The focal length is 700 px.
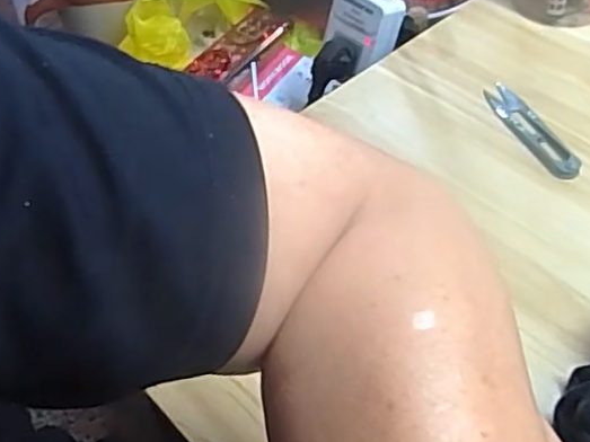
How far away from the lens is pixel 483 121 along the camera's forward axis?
0.53 m

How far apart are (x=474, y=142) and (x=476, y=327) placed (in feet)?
1.12

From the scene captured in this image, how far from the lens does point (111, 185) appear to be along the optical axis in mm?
170

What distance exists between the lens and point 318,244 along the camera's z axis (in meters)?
0.21

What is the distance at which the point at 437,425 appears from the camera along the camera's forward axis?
0.17 m

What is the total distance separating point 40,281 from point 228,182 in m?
0.06

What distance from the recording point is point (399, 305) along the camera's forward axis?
0.20 metres

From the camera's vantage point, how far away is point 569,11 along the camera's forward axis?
61.0 cm

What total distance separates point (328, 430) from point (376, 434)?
15mm

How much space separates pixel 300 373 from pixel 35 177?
0.09 meters

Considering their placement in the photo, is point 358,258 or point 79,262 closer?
point 79,262

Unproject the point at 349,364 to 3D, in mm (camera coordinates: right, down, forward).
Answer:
(14, 38, 190)

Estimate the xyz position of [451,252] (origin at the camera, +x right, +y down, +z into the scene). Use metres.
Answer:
(0.047, 0.009, 0.213)

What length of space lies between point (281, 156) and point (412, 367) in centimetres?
7.1

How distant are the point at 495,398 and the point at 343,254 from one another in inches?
2.26

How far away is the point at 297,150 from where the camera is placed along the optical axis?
0.698ft

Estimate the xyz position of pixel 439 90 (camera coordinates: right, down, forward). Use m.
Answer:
(0.114, -0.103, 0.555)

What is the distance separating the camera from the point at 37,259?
6.49 inches

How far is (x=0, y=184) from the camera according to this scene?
0.512 feet
